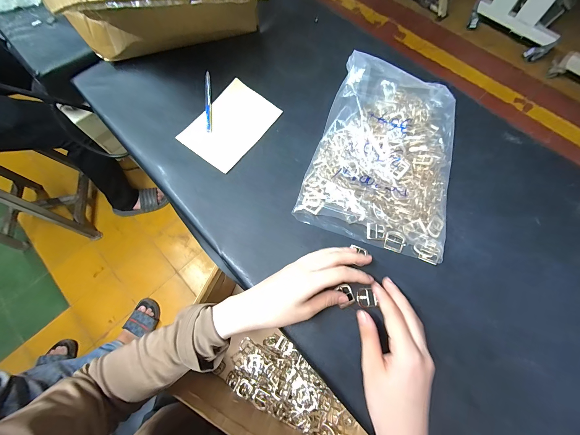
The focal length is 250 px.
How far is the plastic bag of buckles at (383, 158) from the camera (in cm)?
36.0
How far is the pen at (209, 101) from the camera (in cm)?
43.9
